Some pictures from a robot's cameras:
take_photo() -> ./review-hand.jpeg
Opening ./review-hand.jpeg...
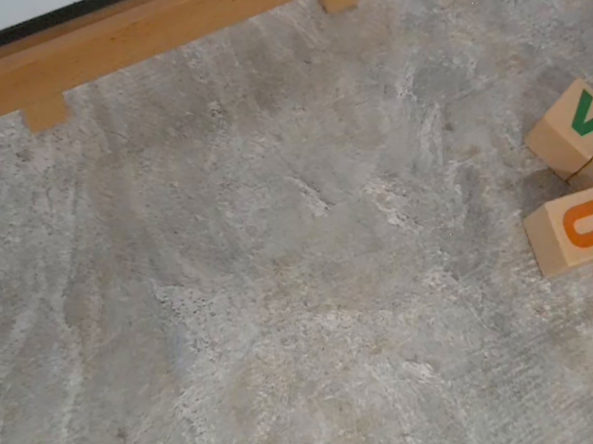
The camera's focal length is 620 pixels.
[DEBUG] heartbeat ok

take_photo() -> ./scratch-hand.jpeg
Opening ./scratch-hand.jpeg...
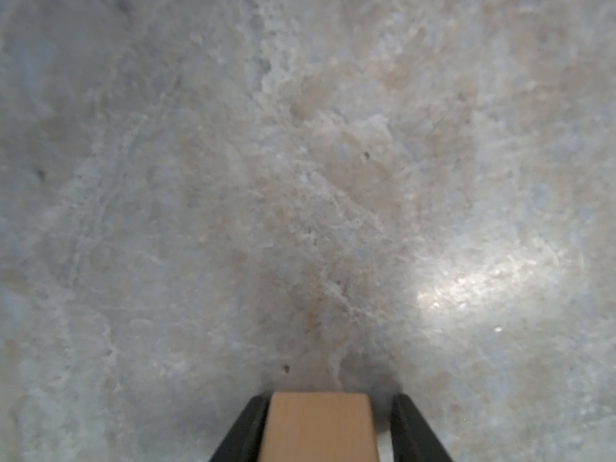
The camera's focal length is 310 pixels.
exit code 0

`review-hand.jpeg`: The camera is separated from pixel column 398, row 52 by 13 in.
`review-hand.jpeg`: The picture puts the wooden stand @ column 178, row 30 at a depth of 11 in.
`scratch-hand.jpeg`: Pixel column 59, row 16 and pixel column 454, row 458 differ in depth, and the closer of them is pixel column 59, row 16.
